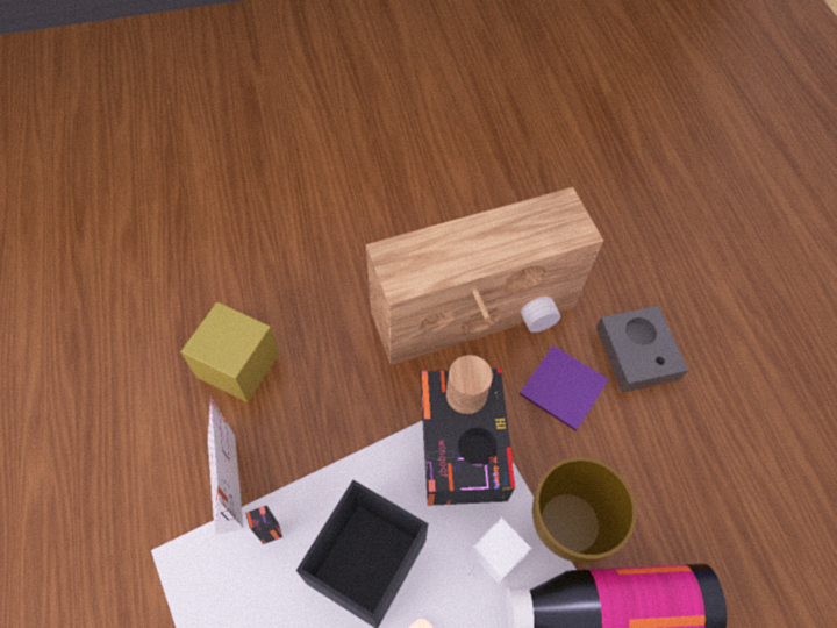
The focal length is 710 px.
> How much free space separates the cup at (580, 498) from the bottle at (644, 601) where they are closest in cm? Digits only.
0.4
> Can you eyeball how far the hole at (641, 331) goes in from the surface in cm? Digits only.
1.0
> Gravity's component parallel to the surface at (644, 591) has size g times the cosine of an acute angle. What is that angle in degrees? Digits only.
77
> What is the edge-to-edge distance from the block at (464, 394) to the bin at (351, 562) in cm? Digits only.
2.4
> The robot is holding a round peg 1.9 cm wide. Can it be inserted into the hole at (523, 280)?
yes
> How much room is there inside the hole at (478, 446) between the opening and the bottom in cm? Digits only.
1.8
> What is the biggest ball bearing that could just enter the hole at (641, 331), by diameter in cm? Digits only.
2.6
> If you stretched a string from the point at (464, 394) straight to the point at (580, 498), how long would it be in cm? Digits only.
13.1
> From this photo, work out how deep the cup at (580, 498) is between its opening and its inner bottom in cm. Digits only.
5.3
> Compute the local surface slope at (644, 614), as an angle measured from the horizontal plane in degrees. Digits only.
21
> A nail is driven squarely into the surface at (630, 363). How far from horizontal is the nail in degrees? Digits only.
90
